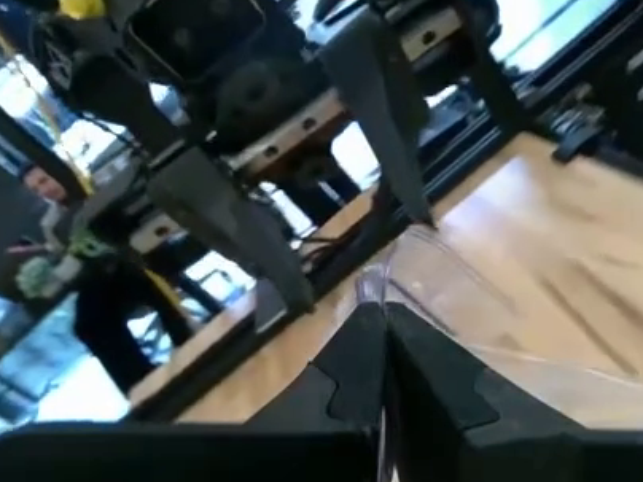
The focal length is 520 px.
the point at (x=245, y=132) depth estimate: 22 centimetres
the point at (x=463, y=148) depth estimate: 70 centimetres
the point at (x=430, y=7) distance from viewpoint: 20 centimetres
